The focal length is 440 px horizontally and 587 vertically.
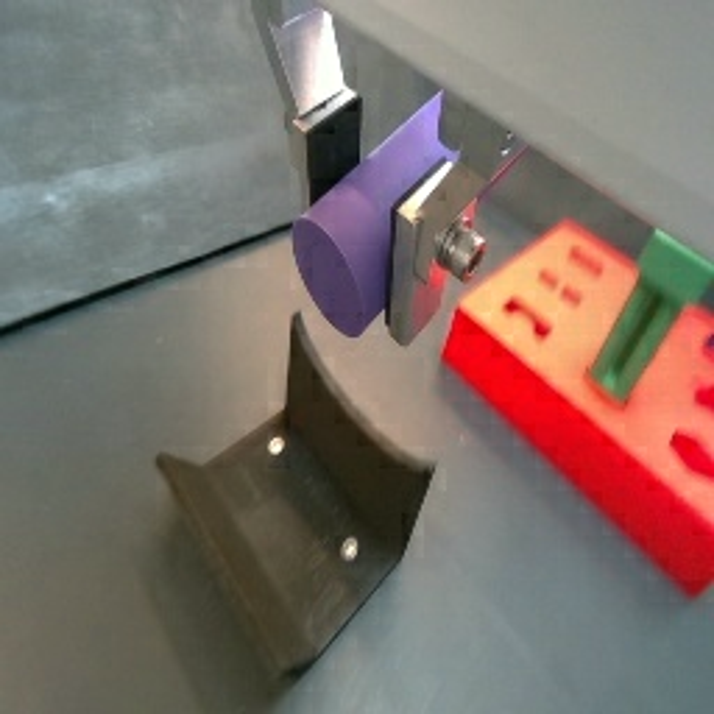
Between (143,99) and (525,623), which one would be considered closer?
(525,623)

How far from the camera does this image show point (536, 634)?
0.890 feet

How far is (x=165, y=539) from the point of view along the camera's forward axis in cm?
26.5

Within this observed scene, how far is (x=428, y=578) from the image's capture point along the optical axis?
28.1 cm

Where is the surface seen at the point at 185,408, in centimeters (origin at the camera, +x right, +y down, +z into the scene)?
(-12.2, 2.9, 32.5)

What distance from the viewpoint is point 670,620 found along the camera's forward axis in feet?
0.96

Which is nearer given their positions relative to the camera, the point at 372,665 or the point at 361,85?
the point at 372,665

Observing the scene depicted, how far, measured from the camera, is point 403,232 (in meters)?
0.12

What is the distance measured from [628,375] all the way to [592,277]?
14.7cm

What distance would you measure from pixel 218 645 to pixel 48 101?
14.03 inches

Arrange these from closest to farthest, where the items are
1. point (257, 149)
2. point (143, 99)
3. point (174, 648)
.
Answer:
point (174, 648) → point (143, 99) → point (257, 149)

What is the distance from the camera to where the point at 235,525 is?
0.27 metres

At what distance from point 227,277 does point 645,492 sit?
374mm

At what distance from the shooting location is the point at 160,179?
1.344 feet

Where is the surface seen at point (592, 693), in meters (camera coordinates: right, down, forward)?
(0.145, 0.150, 0.257)

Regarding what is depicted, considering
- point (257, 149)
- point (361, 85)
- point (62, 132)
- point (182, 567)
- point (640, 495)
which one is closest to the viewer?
point (182, 567)

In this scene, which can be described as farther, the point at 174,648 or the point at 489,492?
the point at 489,492

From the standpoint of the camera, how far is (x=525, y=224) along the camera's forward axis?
23.29 inches

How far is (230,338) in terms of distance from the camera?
1.234 feet

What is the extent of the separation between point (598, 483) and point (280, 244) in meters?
0.34

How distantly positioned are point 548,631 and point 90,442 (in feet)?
1.04

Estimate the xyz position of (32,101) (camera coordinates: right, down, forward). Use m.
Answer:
(-0.261, -0.158, 0.356)

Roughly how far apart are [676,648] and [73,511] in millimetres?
390
